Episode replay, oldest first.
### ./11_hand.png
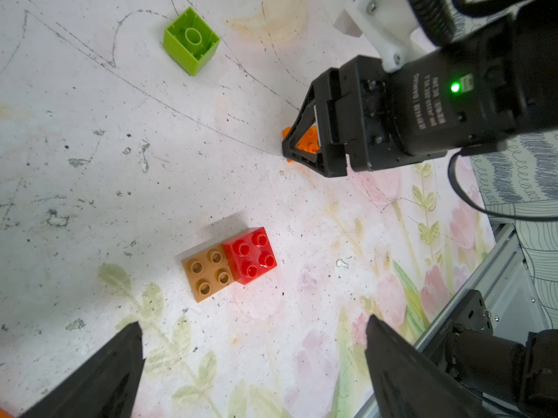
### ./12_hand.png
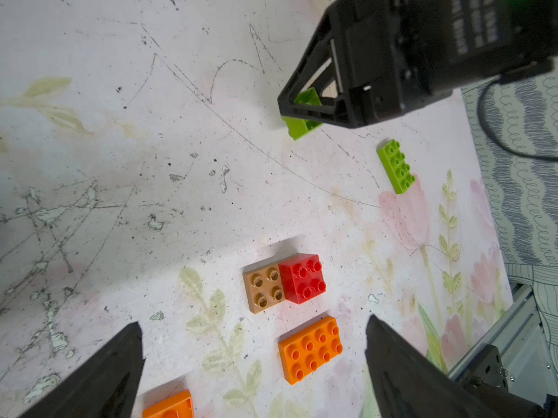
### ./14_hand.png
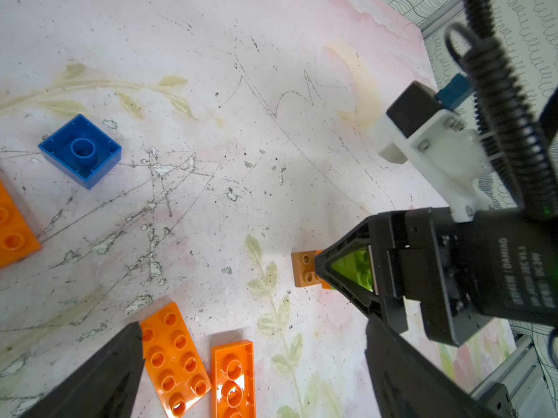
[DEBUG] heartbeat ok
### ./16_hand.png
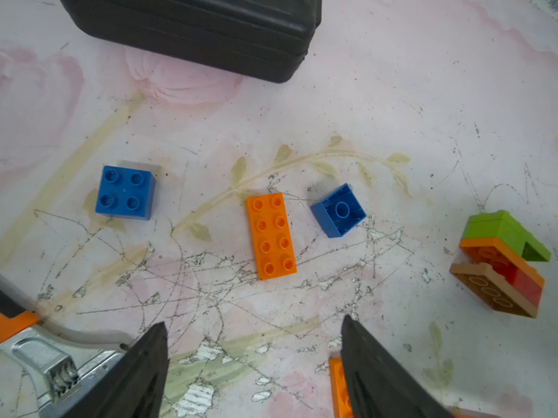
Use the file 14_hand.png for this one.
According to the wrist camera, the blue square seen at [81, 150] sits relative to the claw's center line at 47 mm up.
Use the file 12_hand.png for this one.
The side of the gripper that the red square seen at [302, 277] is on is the right.
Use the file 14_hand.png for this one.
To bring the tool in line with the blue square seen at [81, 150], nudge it left.
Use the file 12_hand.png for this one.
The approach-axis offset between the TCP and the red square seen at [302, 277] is 86 mm.
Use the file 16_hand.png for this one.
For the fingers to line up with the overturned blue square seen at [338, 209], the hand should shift 72 mm to the right.
